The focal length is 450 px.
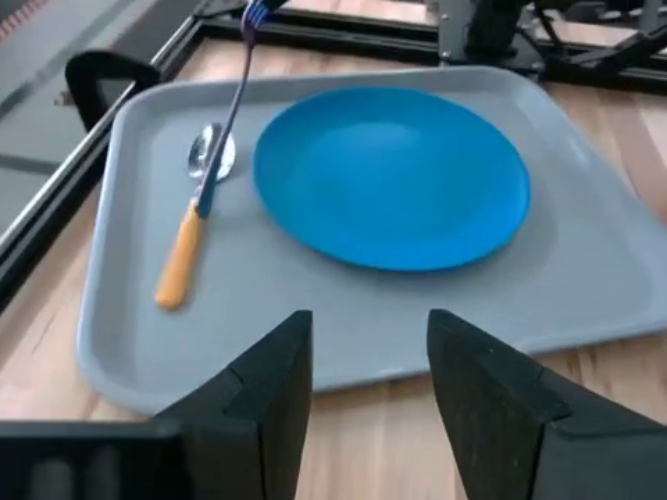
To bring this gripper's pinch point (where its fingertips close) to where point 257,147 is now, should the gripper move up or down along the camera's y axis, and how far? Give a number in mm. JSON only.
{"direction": "up", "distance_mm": 113}

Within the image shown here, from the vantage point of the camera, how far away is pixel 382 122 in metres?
0.481

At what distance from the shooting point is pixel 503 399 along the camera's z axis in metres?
0.069

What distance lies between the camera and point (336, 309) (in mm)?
330

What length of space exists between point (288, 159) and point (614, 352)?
0.313 m

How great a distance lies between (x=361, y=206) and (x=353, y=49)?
27.4cm

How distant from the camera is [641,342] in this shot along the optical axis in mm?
325

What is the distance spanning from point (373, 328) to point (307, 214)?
0.120 metres

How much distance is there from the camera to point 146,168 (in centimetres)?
42.0

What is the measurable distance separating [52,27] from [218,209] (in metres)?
2.674

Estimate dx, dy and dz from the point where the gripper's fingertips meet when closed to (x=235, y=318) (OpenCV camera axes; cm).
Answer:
(-8.0, 2.9, 21.2)

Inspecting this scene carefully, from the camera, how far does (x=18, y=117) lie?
186.4cm

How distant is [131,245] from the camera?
0.358 metres

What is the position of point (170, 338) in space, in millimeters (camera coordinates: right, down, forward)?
(-113, 61, 309)

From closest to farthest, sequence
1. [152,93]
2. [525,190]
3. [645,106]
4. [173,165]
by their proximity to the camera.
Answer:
[525,190] → [173,165] → [152,93] → [645,106]

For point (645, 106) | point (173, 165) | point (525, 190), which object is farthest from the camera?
point (645, 106)

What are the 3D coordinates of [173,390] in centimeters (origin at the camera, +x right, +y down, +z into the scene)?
(-9.9, 8.7, 27.7)

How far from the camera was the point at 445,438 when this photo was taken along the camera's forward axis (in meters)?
0.275

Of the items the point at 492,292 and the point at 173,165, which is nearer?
the point at 492,292

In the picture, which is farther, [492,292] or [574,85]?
[574,85]

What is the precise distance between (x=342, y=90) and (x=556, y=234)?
0.847 feet

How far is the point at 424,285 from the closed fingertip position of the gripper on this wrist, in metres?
0.246

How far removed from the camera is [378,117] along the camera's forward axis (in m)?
0.482

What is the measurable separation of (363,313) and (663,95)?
0.501 meters

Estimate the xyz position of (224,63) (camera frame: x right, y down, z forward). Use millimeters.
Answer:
(-134, -229, 551)

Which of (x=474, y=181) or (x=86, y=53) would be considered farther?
(x=86, y=53)

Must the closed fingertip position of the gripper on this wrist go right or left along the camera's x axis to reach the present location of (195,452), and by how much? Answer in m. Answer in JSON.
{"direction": "left", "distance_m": 0.022}
